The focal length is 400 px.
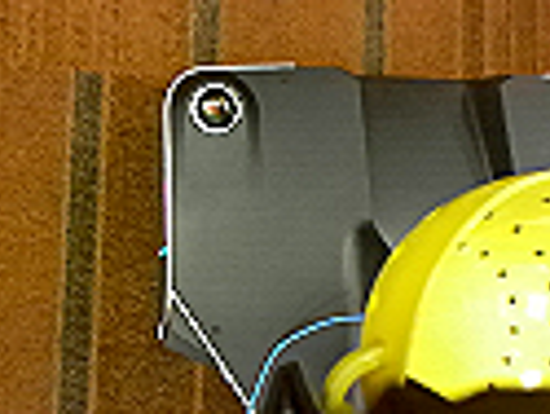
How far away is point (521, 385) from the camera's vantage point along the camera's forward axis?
0.150 metres

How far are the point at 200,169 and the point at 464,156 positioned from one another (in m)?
0.340

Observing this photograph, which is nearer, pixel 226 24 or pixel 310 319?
pixel 310 319

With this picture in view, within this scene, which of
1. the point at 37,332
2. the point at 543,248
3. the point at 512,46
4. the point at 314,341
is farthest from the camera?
the point at 512,46

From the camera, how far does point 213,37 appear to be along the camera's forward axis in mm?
722

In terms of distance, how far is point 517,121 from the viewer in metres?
0.521

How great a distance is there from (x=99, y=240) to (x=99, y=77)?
0.280 metres

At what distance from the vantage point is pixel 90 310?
66.5 cm

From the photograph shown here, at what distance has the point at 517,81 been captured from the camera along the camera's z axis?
1.739ft

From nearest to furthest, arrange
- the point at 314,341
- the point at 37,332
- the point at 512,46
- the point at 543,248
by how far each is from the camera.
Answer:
the point at 543,248 < the point at 314,341 < the point at 37,332 < the point at 512,46

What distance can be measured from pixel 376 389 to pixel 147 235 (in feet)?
1.995

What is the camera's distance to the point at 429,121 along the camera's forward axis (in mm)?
522

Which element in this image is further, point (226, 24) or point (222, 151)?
point (226, 24)

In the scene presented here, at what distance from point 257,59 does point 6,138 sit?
0.452 metres

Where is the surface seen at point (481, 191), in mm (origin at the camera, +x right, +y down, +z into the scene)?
(64, -5, 126)

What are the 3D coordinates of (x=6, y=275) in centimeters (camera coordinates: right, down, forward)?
(-44.1, 11.2, 64.2)

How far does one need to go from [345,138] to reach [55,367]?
596 mm

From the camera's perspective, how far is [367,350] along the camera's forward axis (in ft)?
0.457

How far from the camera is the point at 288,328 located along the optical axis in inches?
16.38

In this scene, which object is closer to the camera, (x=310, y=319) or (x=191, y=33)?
(x=310, y=319)

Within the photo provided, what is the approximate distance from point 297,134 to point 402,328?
346 mm

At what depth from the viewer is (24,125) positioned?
65.4 cm

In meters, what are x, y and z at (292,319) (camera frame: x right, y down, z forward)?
(0.018, 0.118, 0.418)
